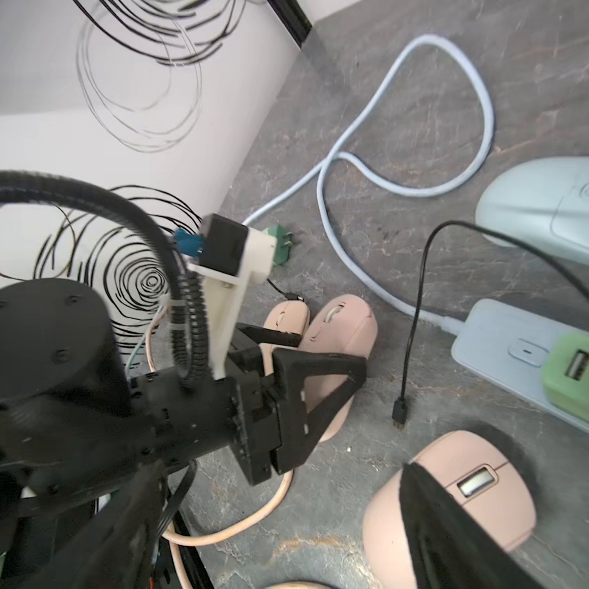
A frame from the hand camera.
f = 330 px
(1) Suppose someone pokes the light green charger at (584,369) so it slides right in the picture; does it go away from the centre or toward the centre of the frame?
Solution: Away from the centre
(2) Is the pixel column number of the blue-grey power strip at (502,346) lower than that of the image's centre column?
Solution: No
